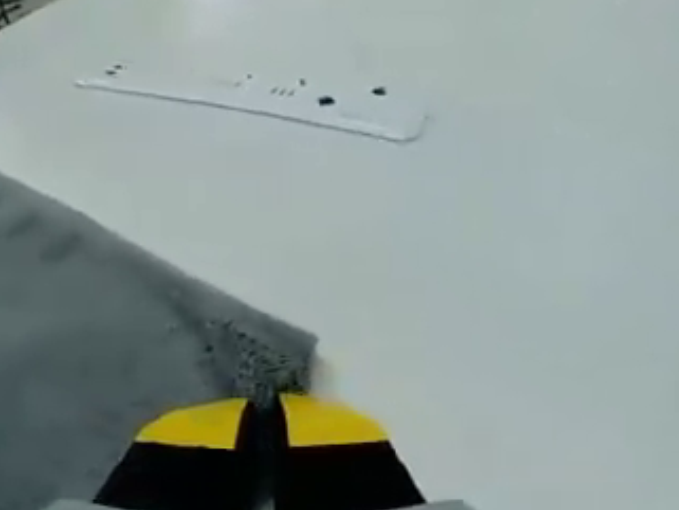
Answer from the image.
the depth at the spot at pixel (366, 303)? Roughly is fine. 16 cm
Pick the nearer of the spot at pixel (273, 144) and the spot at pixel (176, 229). The spot at pixel (176, 229)
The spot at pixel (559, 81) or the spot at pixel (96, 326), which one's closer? The spot at pixel (96, 326)
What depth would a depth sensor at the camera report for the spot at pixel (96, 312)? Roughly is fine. 15 cm
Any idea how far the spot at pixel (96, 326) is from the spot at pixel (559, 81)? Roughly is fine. 30 cm
